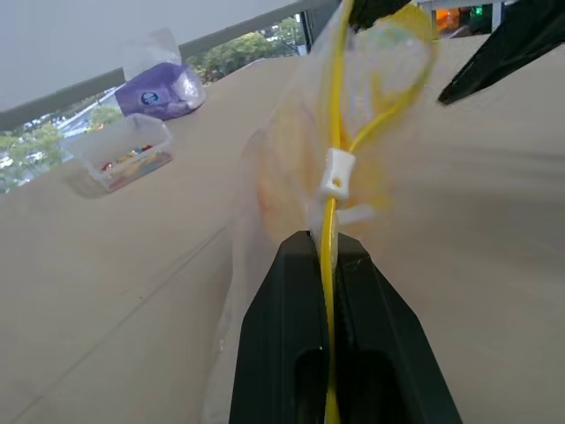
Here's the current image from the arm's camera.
Depth-wise, how much farther is the surface at x=178, y=58 than the surface at x=546, y=37? Use a full sentence.
The distance from the camera to the surface at x=178, y=58 exceeds that to the surface at x=546, y=37 by 39.6 cm.
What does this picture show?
Dark gripper jaws hold the yellow drawstring of a translucent plastic bag above a beige surface, with a clear container and a purple package near a window.
depth from camera for the purple tissue packet at x=159, y=87
Use a full sentence.
The purple tissue packet at x=159, y=87 has a depth from the camera of 47.9 cm.
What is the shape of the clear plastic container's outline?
rectangular
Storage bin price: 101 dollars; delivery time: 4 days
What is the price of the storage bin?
The storage bin costs 101 dollars.
From this vantage point, how far off is the surface at x=28, y=87? Use a full sentence.
The depth at the surface at x=28, y=87 is 55.2 cm.
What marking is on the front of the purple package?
a round emblem
